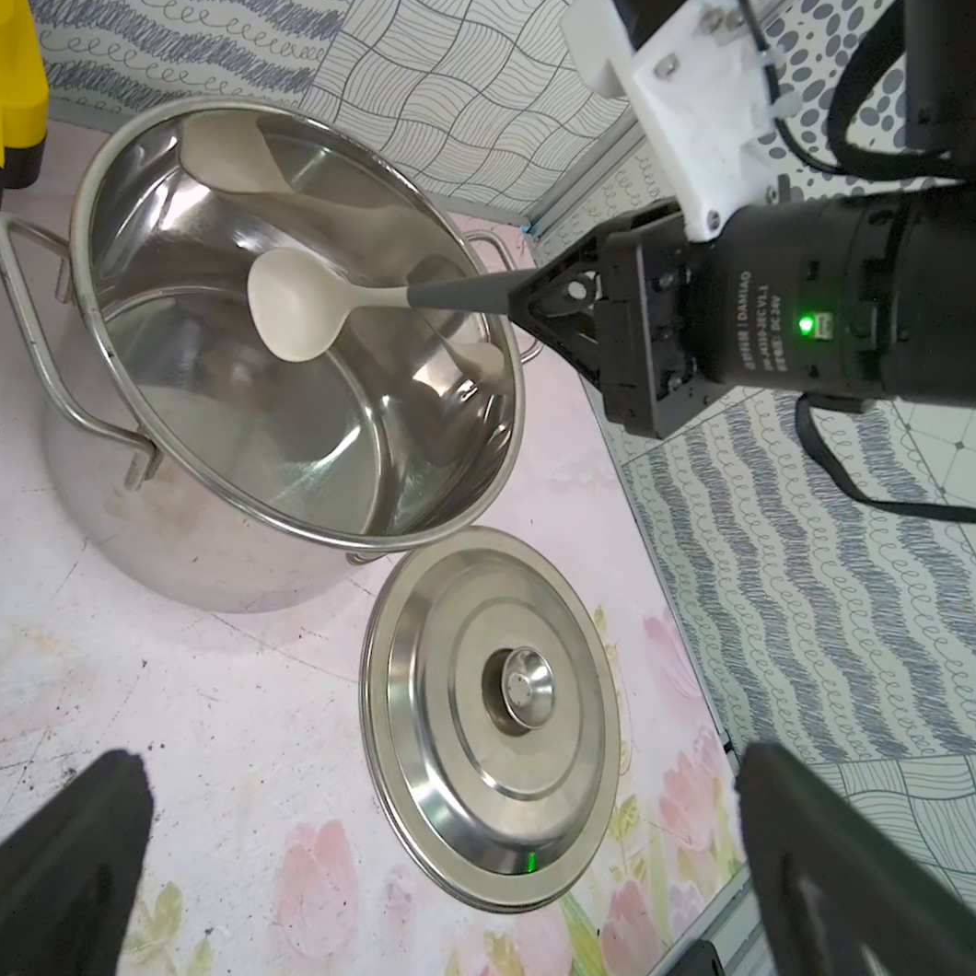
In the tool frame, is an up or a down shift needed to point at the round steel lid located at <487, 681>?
Down
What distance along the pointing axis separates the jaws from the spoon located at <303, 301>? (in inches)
14.4 in
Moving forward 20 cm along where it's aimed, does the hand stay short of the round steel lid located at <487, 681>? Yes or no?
Yes
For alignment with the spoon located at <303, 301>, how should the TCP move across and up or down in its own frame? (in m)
0.097 m to the left / 0.032 m down
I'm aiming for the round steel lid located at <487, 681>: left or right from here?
Right
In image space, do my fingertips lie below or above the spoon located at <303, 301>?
Below
